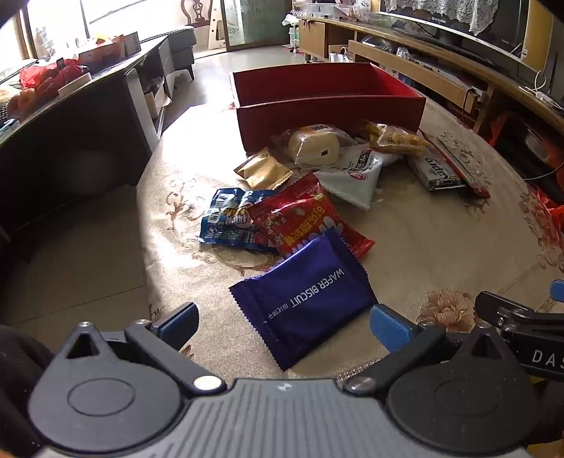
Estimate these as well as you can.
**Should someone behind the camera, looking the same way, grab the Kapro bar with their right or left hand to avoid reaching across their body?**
Right

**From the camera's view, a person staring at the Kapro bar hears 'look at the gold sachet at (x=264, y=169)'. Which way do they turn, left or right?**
Left

